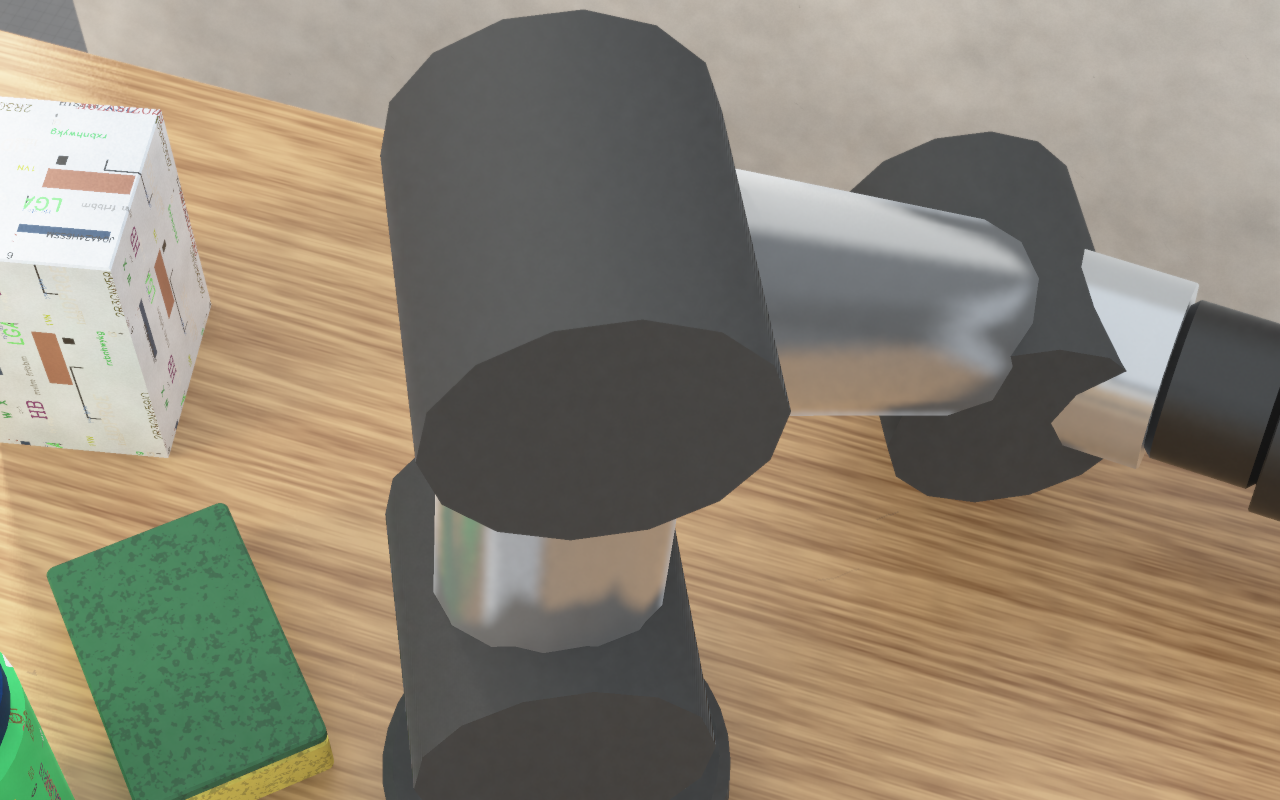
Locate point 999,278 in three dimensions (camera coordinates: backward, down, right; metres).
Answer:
(-0.787, -0.041, 0.120)

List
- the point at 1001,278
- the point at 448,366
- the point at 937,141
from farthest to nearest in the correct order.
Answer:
the point at 937,141 → the point at 1001,278 → the point at 448,366

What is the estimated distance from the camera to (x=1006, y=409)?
83.0 cm

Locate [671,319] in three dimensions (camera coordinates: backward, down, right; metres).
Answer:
(-0.548, -0.019, 0.007)

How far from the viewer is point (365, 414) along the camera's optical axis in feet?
3.117

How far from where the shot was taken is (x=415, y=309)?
0.578 meters

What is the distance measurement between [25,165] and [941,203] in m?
0.335

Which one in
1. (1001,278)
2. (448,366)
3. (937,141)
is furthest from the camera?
(937,141)

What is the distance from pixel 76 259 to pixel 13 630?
5.95 inches

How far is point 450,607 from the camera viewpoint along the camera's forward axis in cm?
70.4

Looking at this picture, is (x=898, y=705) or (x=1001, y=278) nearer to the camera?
(x=1001, y=278)

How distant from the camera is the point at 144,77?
105.8cm

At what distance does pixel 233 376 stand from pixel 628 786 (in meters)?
0.305

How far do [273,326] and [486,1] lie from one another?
38.2 cm

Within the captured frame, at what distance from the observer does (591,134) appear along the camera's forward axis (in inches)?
22.71

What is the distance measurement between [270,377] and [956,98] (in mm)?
447

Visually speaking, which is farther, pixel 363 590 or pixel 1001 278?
pixel 363 590

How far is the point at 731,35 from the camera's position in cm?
125.8

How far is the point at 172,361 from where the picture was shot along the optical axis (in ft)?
3.055

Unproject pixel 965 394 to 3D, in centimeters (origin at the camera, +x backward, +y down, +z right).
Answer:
(-79.6, -0.2, 11.0)

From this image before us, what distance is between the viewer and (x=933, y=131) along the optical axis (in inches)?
49.79

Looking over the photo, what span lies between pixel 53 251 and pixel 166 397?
0.329 ft

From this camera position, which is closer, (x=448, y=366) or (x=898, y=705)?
(x=448, y=366)
